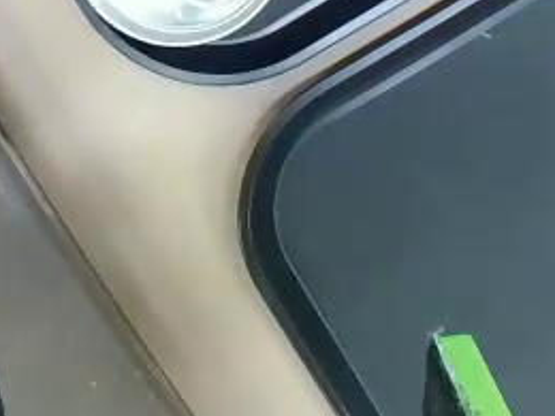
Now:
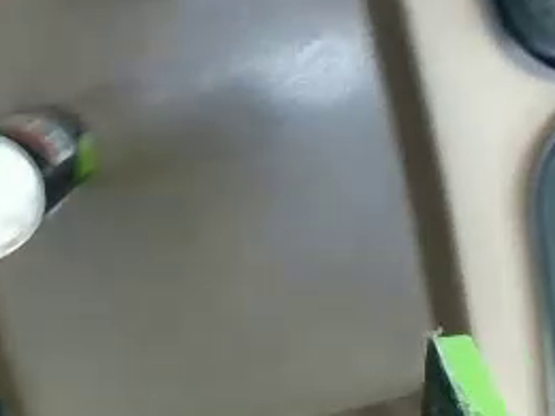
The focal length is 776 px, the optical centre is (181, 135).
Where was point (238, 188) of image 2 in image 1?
out of view
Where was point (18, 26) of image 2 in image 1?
out of view
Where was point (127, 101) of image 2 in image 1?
out of view
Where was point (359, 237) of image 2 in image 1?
[49, 351]
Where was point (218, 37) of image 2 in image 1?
out of view
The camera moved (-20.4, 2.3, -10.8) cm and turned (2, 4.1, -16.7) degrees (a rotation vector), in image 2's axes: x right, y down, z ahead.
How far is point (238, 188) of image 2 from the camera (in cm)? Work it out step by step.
Same point in image 1: out of view, so can't triangulate
Depth by eye ≈ 42.1 cm
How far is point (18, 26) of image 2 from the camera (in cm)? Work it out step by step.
Same point in image 1: out of view, so can't triangulate
Depth by eye ≈ 41.5 cm
